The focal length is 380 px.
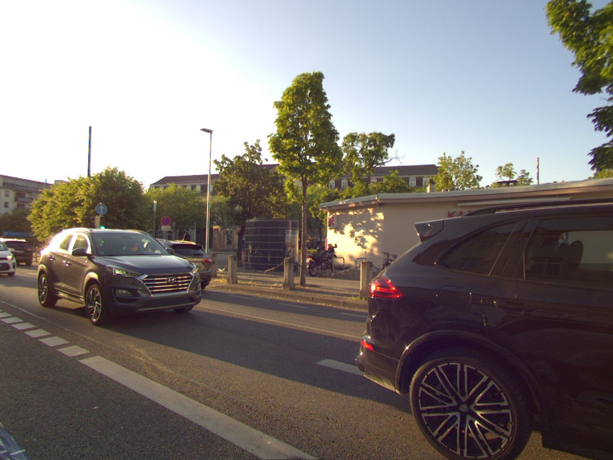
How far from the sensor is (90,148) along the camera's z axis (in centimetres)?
3131

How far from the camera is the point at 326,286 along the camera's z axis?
13.6 m

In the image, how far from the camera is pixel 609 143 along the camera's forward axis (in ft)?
27.5

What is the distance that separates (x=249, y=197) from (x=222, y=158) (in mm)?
3117

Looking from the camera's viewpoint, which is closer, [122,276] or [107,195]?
[122,276]

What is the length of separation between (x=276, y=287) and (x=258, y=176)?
10999mm

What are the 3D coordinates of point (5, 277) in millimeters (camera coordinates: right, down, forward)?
(-12012, 1844, 14755)

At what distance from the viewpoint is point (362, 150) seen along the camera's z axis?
2964 centimetres

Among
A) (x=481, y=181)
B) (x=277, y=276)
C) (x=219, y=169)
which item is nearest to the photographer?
(x=277, y=276)

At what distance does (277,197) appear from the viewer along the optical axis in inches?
1077

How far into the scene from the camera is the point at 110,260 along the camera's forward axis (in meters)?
6.07

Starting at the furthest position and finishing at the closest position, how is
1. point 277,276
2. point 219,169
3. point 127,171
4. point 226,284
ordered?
1. point 127,171
2. point 219,169
3. point 277,276
4. point 226,284

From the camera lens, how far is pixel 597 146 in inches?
332

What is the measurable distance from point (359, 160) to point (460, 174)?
469 inches

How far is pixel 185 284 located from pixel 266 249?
1281 cm

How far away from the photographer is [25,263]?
23053mm

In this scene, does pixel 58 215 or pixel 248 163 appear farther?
pixel 58 215

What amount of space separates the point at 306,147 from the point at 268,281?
556cm

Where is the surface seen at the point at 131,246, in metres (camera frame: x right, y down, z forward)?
(-3.77, 0.35, 8.08)

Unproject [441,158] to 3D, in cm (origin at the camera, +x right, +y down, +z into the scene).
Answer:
(1214, -624, 3512)

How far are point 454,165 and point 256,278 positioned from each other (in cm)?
2619

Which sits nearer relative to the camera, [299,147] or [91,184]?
[299,147]

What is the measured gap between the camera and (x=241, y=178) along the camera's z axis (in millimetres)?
24388
